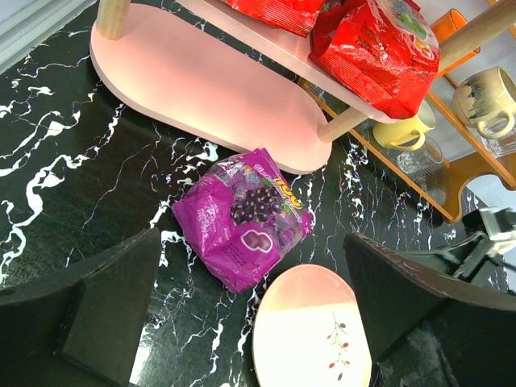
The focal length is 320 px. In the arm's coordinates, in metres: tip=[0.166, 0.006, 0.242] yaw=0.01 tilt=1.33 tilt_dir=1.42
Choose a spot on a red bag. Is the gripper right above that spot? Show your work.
Red bag: pixel (375, 44)
Going straight down, the gripper lands at: (138, 290)
Offset right in the image ≈ 0.119 m
Offset up in the image ≈ 0.197 m
Image right, in the arm's axes = (cos(yaw), sin(yaw)) = (cos(0.01), sin(0.01)) = (1.000, 0.010)
Image up, in the arm's axes = (-sin(yaw), cos(yaw)) = (-0.010, 1.000)
Move = offset right × image right + offset up × image up = 0.119 × (1.000, 0.010) + 0.197 × (-0.010, 1.000) = (0.117, 0.198) m
New position = tip + move = (0.166, 0.006) + (0.117, 0.198) = (0.283, 0.204) m
Distance to move = √(0.117² + 0.198²) = 0.230 m
Lined up (within 0.02 m)? 0.230 ≥ 0.02, so no
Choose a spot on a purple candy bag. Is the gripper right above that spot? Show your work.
Purple candy bag: pixel (240, 218)
Going straight down, the gripper lands at: (138, 290)
Offset right in the image ≈ 0.095 m
Offset up in the image ≈ 0.086 m
Image right, in the arm's axes = (cos(yaw), sin(yaw)) = (cos(0.01), sin(0.01)) = (1.000, 0.010)
Image up, in the arm's axes = (-sin(yaw), cos(yaw)) = (-0.010, 1.000)
Move = offset right × image right + offset up × image up = 0.095 × (1.000, 0.010) + 0.086 × (-0.010, 1.000) = (0.094, 0.087) m
New position = tip + move = (0.166, 0.006) + (0.094, 0.087) = (0.260, 0.093) m
Distance to move = √(0.094² + 0.087²) = 0.128 m
Lined up (within 0.02 m)? 0.128 ≥ 0.02, so no
